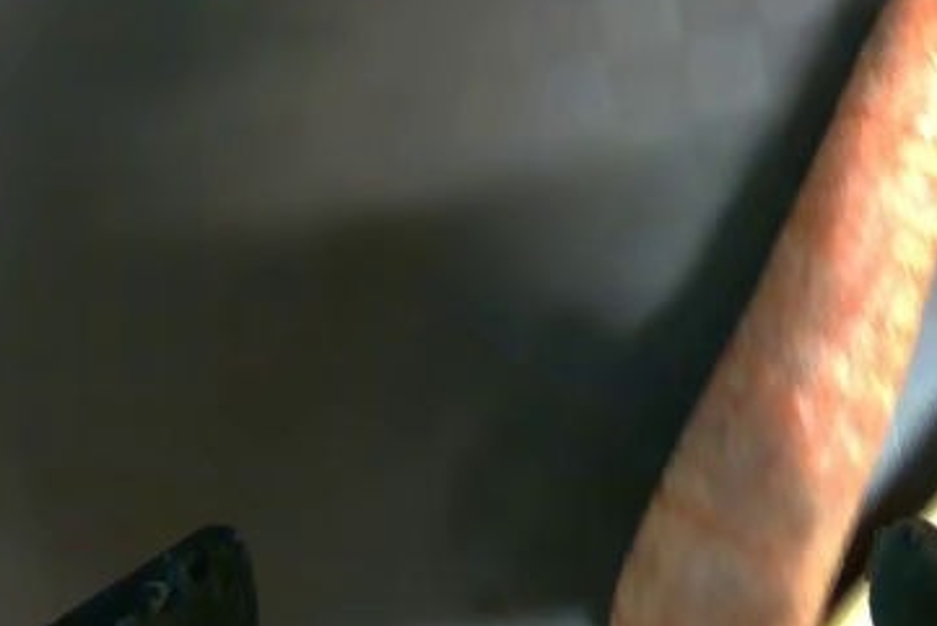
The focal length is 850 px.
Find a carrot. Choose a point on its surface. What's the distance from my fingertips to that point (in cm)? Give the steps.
Where the fingertips would meet: pixel (549, 570), depth ~ 9.5 cm
Carrot: pixel (738, 551), depth ~ 11.4 cm
Forward = object depth - fingertip depth = 11.4 - 9.5 = 1.9 cm
Right of the fingertips ~ 2.6 cm
Down from the fingertips ~ 0.4 cm
Distance = sqrt(forward**2 + right**2 + down**2) = sqrt(1.9**2 + 2.6**2 + 0.4**2) = 3.2 cm
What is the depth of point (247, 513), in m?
0.141
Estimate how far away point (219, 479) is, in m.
0.142
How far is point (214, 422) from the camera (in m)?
0.142
